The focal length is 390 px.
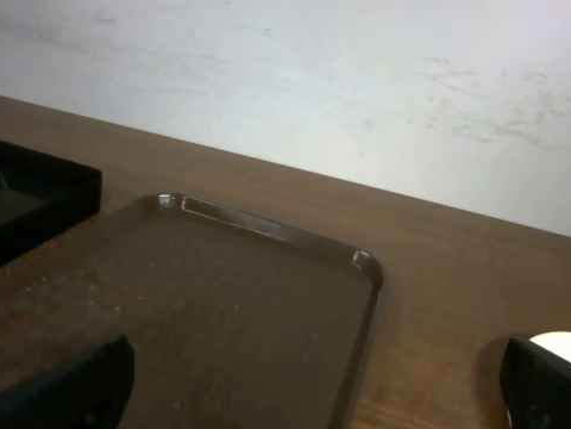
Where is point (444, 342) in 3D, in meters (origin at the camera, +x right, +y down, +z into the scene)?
(0.146, 0.118, 0.344)

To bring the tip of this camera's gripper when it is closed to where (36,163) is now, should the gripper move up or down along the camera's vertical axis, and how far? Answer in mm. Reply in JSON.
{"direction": "up", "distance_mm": 96}

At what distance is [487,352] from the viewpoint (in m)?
0.34

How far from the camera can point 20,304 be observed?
329mm

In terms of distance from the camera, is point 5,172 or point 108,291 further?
point 5,172

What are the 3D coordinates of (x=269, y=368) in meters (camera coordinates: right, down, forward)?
(-0.012, 0.119, 0.300)

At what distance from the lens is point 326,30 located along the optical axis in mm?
553

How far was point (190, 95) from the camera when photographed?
667 mm

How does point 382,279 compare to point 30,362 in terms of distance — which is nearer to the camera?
point 30,362

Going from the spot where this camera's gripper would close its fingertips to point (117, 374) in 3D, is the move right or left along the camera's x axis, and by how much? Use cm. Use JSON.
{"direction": "left", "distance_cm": 4.6}

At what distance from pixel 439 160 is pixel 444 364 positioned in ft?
1.14

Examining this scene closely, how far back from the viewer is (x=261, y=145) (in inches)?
26.23

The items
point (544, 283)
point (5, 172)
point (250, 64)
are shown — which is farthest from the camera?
point (250, 64)

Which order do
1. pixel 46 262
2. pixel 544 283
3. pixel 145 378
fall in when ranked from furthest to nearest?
pixel 544 283 > pixel 46 262 > pixel 145 378

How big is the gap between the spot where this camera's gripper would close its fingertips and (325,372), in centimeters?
22.5

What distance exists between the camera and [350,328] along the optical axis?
0.35m

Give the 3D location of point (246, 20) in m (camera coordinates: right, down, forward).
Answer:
(-0.057, -0.292, 0.585)

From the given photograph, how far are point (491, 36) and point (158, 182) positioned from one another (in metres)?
0.49

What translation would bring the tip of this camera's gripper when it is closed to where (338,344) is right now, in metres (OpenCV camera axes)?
(0.038, 0.076, 0.231)

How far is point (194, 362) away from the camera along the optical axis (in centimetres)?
29.8

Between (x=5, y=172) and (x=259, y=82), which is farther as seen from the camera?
(x=259, y=82)

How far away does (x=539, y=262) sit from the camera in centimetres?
48.7

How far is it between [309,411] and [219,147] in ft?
1.68

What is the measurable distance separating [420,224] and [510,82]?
228 mm

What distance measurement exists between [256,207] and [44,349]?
0.29m

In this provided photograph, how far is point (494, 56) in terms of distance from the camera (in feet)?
1.62

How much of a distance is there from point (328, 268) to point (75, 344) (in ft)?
0.79
